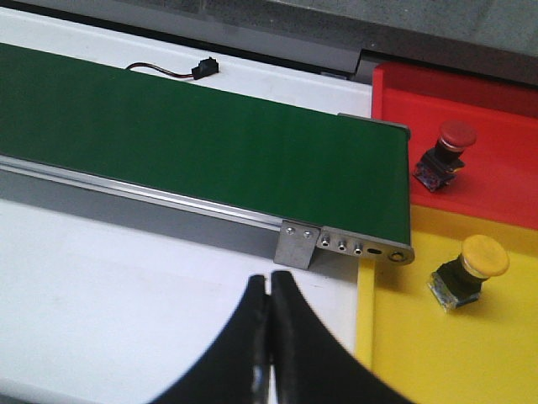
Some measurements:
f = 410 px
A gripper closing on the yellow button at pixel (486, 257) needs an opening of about 3.6cm.
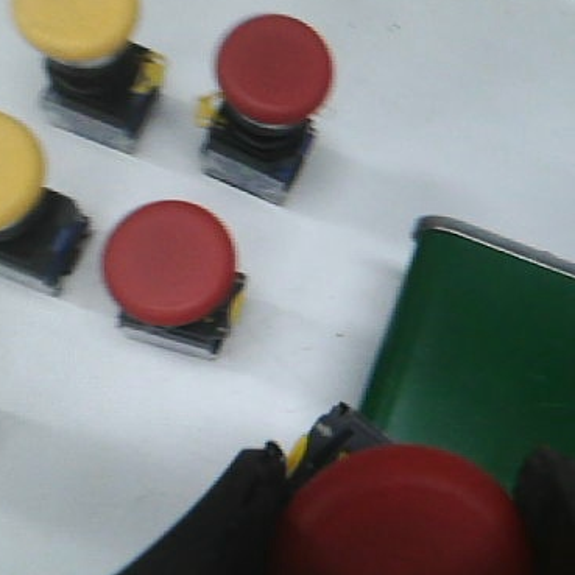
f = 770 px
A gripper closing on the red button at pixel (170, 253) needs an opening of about 3.7cm.
